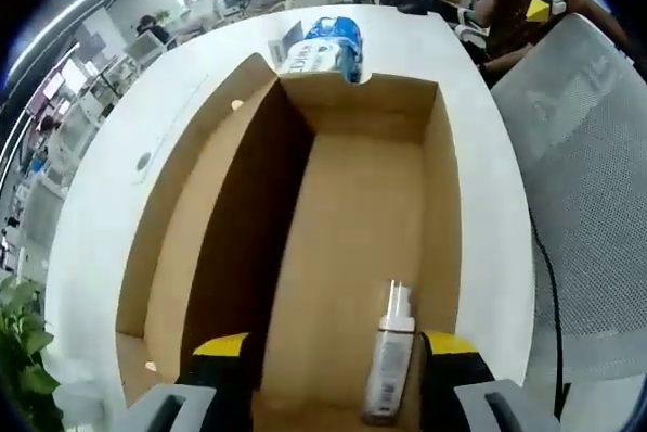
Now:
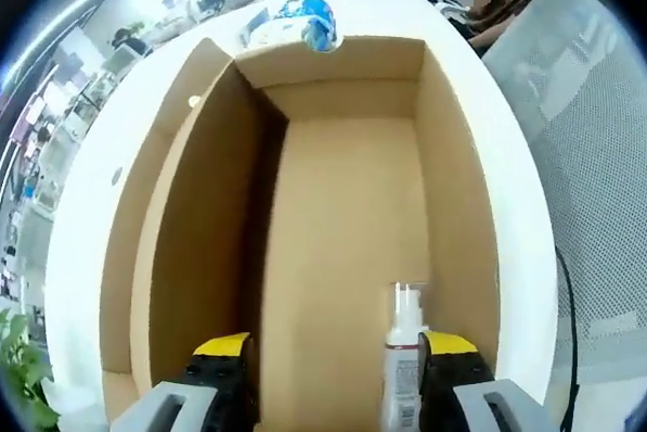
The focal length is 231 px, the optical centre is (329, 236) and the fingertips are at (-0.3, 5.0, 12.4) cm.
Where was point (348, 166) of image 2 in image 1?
[363, 180]
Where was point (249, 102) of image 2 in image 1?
[285, 114]
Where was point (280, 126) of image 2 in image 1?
[308, 137]
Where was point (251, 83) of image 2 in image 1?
[290, 99]
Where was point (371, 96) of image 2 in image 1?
[388, 123]
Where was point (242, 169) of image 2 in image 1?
[272, 172]
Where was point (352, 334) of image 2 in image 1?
[350, 317]
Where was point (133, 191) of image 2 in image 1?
[168, 180]
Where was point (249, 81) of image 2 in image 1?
[288, 98]
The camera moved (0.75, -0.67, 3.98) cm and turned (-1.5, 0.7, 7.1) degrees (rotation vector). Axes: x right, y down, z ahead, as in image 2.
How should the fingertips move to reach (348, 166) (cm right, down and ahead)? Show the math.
Same point in image 1: (363, 180)
Lens distortion: small
Corrected for the turn = (363, 180) rotated by (1.5, -0.7, -7.1) degrees = (353, 170)
Shift in x = 353 - 348 = 5 px, too small to triangulate
Estimated depth ≈ 18.8 cm
Right of the camera ≈ 1.6 cm
Down from the camera ≈ -5.9 cm
From the fingertips = (right, down, depth) - fingertips = (1.6, -5.9, 18.8) - (-0.3, 5.0, 12.4) = (1.9, -10.9, 6.4) cm
Between the fingers? no
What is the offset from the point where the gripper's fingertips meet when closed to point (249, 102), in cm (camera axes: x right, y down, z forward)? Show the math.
Same point in image 1: (285, 114)
Lens distortion: too large to triangulate
Estimated depth ≈ 16.6 cm
Right of the camera ≈ -6.9 cm
Down from the camera ≈ -11.5 cm
From the fingertips = (right, down, depth) - fingertips = (-6.9, -11.5, 16.6) - (-0.3, 5.0, 12.4) = (-6.6, -16.5, 4.2) cm
Between the fingers? no
